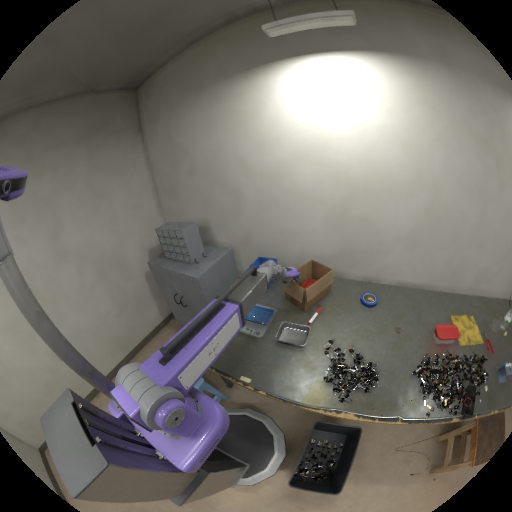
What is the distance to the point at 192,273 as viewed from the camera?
4.337ft

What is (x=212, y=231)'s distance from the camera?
1.626m

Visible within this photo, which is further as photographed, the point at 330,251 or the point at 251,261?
the point at 251,261

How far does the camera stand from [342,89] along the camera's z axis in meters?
0.641

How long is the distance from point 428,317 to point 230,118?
1770mm

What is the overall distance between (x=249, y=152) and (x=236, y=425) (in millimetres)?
1790

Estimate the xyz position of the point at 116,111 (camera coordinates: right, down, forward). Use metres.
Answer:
(-1.359, -1.408, 1.064)

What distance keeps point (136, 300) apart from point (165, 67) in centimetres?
234.1

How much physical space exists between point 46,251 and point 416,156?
2590 millimetres

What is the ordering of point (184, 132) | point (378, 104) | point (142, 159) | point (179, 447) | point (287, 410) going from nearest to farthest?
point (179, 447) → point (378, 104) → point (287, 410) → point (184, 132) → point (142, 159)

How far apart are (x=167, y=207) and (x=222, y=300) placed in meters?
1.635

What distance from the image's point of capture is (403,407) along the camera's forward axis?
15.84 inches

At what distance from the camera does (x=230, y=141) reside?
1.112m

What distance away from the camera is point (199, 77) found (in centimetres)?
89.9

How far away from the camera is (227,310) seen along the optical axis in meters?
0.507

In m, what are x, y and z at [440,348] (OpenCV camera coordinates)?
(0.947, 0.475, 0.536)

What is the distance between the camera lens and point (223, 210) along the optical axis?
144.8cm

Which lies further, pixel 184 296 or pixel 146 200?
pixel 146 200

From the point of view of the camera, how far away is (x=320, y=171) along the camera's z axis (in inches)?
38.00

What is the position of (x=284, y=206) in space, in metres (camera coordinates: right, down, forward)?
(0.187, -0.325, 1.192)

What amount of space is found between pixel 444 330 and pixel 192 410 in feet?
3.755

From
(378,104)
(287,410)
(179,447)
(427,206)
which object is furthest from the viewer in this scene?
(287,410)

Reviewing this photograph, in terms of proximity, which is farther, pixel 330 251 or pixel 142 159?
pixel 142 159
